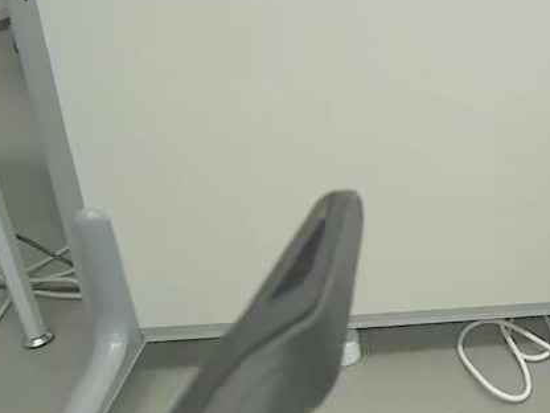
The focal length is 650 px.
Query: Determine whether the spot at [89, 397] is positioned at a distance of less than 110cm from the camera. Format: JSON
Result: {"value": true}
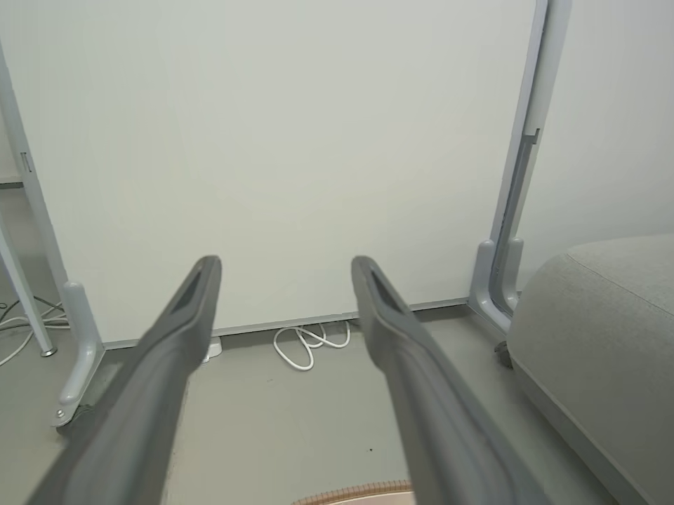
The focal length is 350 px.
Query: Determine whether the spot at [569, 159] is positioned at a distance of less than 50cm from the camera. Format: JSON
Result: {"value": false}
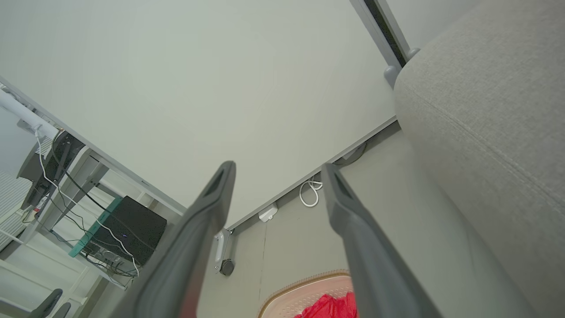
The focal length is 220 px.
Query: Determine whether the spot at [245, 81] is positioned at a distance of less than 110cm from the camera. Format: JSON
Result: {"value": true}
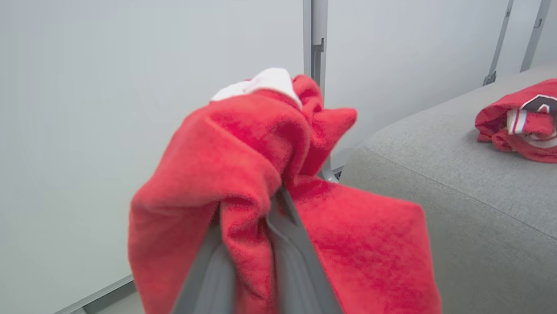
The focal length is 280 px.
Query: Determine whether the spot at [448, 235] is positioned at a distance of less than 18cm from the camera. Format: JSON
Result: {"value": false}
